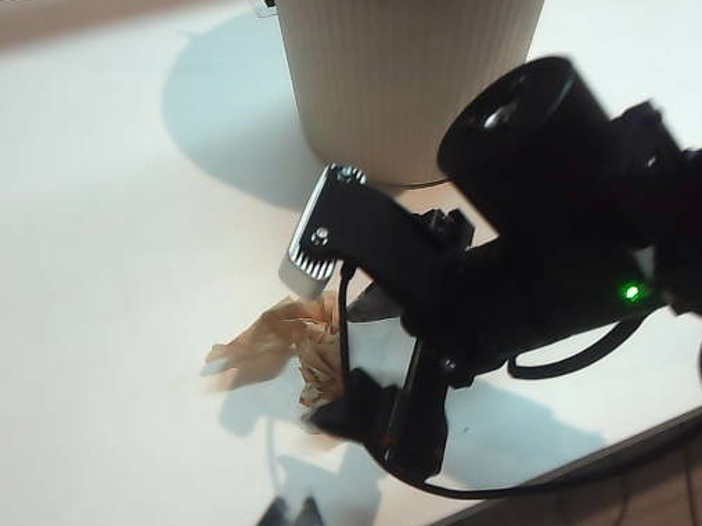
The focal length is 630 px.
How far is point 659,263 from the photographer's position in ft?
0.801

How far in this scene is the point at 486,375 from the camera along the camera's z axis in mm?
439

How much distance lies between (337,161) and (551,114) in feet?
1.097

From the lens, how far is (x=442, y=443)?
0.971ft

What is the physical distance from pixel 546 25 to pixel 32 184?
530mm

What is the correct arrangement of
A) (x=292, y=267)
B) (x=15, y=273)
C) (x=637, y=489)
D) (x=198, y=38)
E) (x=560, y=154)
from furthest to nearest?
(x=637, y=489), (x=198, y=38), (x=15, y=273), (x=292, y=267), (x=560, y=154)

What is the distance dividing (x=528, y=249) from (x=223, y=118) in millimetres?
413

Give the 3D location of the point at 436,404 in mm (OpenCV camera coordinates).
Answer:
(41, 67, 297)

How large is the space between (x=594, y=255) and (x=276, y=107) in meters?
0.423

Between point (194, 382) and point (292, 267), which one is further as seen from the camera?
point (194, 382)

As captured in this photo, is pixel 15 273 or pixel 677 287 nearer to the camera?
pixel 677 287

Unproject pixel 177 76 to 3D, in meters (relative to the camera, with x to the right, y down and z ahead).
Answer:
(-0.174, -0.188, 0.639)

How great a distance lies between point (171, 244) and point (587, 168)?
371mm

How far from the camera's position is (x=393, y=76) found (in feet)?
1.432

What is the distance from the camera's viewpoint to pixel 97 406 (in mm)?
436

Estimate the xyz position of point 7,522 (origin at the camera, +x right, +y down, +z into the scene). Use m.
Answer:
(-0.213, 0.162, 0.393)

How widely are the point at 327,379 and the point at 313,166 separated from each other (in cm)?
22.3

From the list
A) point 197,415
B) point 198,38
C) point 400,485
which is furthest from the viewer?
point 198,38

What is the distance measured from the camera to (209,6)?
2.320 feet

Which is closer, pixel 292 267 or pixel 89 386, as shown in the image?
pixel 292 267

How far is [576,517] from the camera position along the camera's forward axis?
3.533 ft

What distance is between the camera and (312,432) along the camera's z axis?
419 millimetres

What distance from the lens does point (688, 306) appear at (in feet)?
0.799
